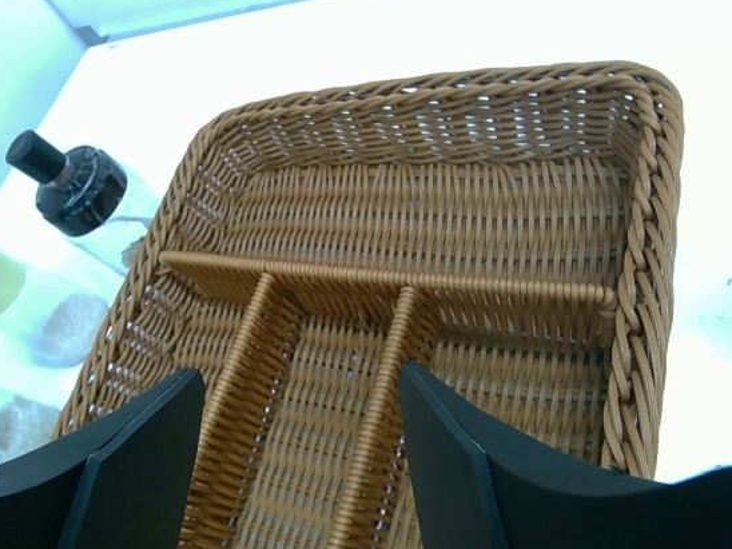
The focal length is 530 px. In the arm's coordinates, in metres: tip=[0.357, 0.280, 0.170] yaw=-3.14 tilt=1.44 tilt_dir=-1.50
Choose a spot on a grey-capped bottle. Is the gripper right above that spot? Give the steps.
Grey-capped bottle: pixel (91, 197)
Going straight down, the gripper lands at: (429, 482)
Gap right in the image ≈ -0.167 m
Gap up in the image ≈ 0.170 m
Image right, in the arm's axes = (cos(yaw), sin(yaw)) = (cos(-3.14), sin(-3.14)) = (-1.000, -0.002)
Image up, in the arm's axes = (-sin(yaw), cos(yaw)) = (0.002, -1.000)
Move = gap right · image right + gap up · image up = -0.167 · (-1.000, -0.002) + 0.170 · (0.002, -1.000) = (0.167, -0.170) m
Goal = tip + move = (0.357, 0.280) + (0.167, -0.170) = (0.524, 0.110) m
Length of the move = √(0.167² + (-0.170)²) = 0.238 m
Lined up (within 0.02 m)? 0.238 ≥ 0.02, so no
